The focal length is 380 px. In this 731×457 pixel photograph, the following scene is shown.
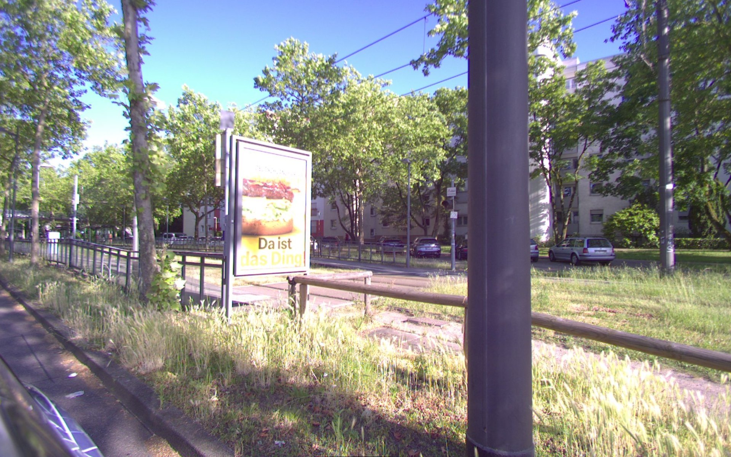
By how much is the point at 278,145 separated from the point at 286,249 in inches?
61.6

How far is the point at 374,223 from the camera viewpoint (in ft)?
176

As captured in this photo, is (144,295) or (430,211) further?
(430,211)

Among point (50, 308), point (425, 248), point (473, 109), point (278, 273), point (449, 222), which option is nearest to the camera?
point (473, 109)

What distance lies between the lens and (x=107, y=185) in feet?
180

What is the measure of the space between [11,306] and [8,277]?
212 inches

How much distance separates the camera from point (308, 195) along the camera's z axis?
6.24 metres

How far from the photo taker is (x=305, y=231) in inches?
244

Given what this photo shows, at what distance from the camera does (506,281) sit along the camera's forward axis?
11129 mm

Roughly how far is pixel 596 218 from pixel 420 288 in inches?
1402

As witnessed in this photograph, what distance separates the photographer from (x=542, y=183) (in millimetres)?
37160

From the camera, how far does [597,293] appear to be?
9025 millimetres

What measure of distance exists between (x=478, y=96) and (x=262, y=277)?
4.47 metres

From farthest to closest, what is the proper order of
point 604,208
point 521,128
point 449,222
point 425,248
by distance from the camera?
point 449,222 > point 604,208 > point 425,248 > point 521,128

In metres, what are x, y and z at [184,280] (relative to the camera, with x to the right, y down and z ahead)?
(-2.57, 0.75, 5.55)

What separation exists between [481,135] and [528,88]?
0.31 metres

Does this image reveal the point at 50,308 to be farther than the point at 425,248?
No

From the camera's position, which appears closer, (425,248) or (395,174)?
(425,248)

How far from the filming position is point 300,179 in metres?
6.17

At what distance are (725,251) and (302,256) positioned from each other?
32057mm

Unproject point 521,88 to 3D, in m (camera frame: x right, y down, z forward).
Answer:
(0.83, -0.69, 1.94)

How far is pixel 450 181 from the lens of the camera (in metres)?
41.4

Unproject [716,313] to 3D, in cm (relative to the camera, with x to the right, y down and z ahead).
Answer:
(576, 135, 613)
